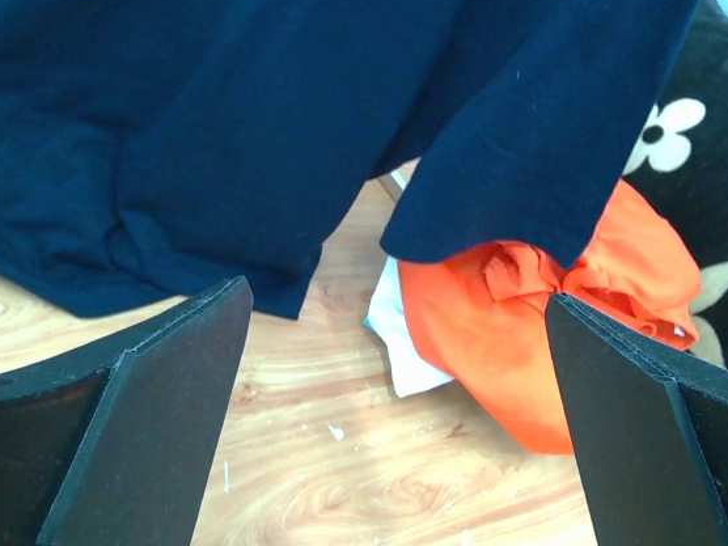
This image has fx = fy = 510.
If the camera rolled a full turn around its lens axis, which side of the image would the orange cloth at (474,307) be on, left or right?
A: right
B: left
A
Pulling the orange cloth at (474,307) to centre it in the picture: is the leading edge its left or right side?
A: right
B: left
B
